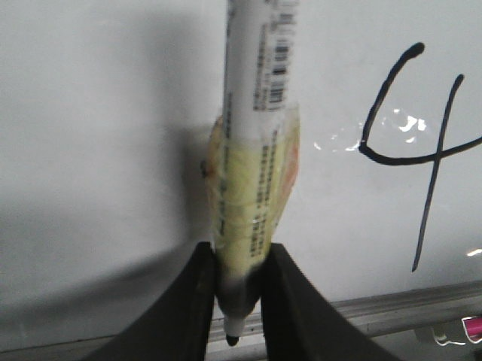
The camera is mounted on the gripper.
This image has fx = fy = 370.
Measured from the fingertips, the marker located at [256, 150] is 0.05 m away.
